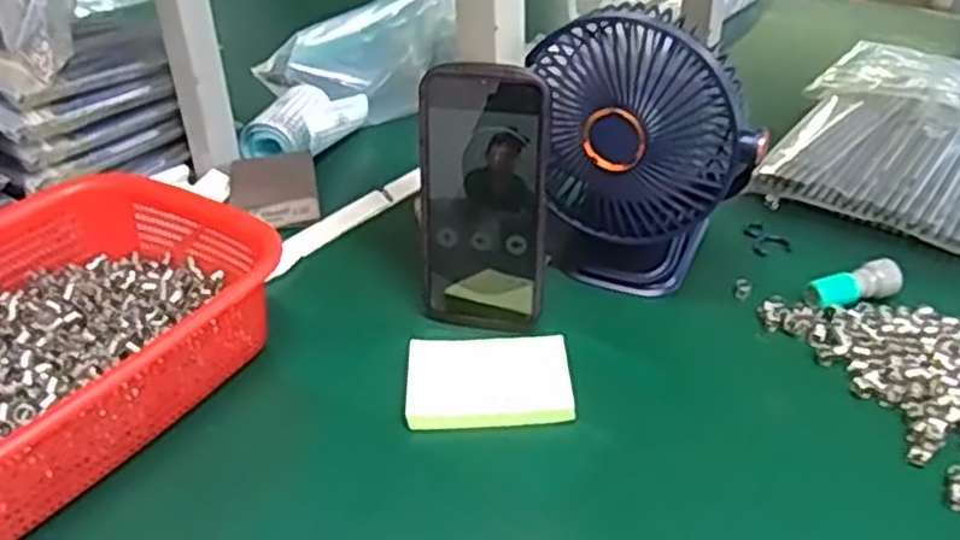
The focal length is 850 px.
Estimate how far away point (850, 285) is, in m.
0.553
